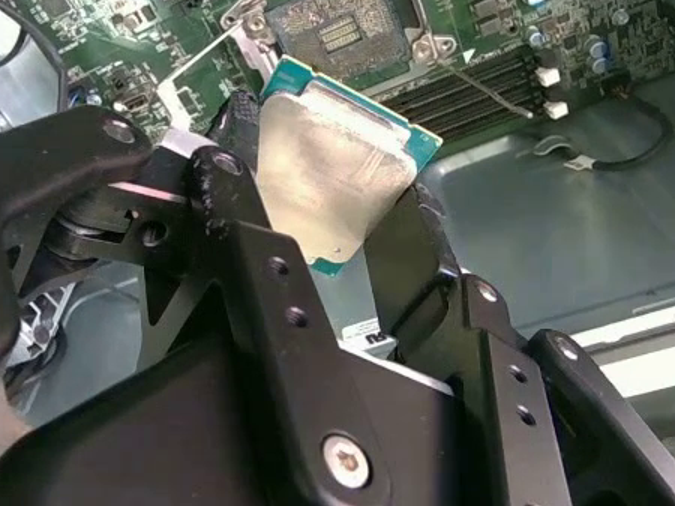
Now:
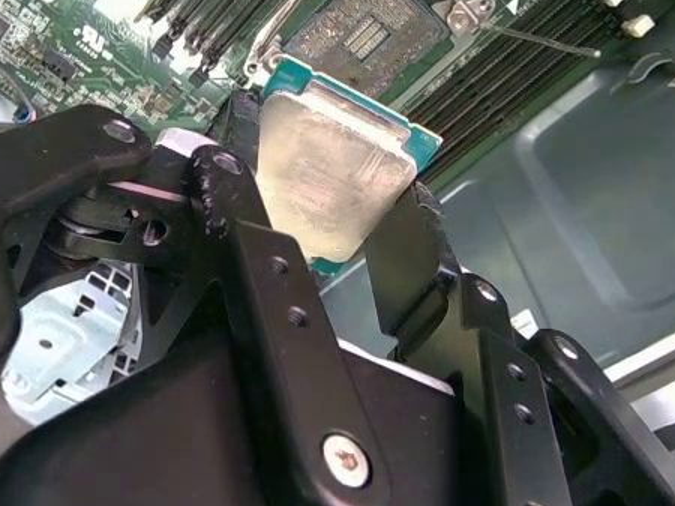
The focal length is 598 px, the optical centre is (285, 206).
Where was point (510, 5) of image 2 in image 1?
[466, 54]
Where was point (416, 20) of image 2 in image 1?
[387, 35]
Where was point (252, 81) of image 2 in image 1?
[228, 34]
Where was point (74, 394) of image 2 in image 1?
out of view
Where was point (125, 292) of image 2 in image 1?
hidden
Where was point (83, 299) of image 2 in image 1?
out of view
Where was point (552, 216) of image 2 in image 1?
hidden
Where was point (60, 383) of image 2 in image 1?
out of view
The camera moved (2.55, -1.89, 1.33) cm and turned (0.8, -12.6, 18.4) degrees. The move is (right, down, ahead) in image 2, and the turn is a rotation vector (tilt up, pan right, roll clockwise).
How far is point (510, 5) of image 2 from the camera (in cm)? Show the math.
In image 1: (466, 54)
Lens distortion: small
With the camera's turn undone = (466, 54) rotated by (-0.8, 12.6, -18.4) degrees = (555, -25)
Parallax in x = 555 - 510 = 45 px
Pixels from centre = 555 - 285 = 270 px
Depth = (focal length * move right - pixels from centre * move ahead) / parallax = (598 * 2.55 - 270 * 1.33) / 45 = (1524.9 - 359.1) / 45 = 1165.8 / 45 = 25.9 cm
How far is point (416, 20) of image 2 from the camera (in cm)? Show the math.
In image 1: (387, 35)
Lens distortion: small
With the camera's turn undone = (387, 35) rotated by (-0.8, 12.6, -18.4) degrees = (464, -11)
Parallax in x = 464 - 416 = 48 px
Pixels from centre = 464 - 285 = 179 px
Depth = (focal length * move right - pixels from centre * move ahead) / parallax = (598 * 2.55 - 179 * 1.33) / 48 = (1524.9 - 238.07) / 48 = 1286.83 / 48 = 26.8 cm
